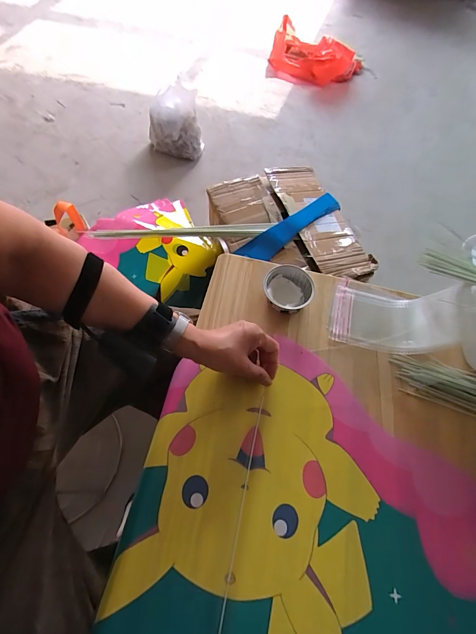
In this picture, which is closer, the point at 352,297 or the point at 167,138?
the point at 352,297

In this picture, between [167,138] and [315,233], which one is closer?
[315,233]

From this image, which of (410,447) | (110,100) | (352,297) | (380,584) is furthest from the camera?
(110,100)

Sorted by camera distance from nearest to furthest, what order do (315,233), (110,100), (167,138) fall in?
(315,233)
(167,138)
(110,100)

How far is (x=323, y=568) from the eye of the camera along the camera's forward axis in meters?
0.397

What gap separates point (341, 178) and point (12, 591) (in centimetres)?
172.9

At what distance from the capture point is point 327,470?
0.444 metres

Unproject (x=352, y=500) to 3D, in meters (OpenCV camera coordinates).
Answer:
(0.150, 0.240, 0.429)

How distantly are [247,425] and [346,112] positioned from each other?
1827 mm

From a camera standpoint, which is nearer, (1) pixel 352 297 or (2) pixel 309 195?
(1) pixel 352 297

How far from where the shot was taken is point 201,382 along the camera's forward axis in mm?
492

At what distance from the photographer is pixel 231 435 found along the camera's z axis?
0.459 m

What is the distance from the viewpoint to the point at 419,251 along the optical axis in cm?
134.9

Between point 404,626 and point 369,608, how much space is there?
0.039 m

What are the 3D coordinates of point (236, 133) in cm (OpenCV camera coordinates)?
(-0.9, -94.2, 168.1)

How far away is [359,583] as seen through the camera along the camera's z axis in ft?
1.301

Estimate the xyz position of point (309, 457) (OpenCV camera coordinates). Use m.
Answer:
(0.098, 0.193, 0.451)

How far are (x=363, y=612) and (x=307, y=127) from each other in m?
1.930

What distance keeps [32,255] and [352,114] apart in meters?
1.849

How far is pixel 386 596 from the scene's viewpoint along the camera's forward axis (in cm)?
38.9

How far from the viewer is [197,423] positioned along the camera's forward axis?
46.4 cm

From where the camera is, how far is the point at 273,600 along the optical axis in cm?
38.1

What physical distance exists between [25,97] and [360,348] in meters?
2.222
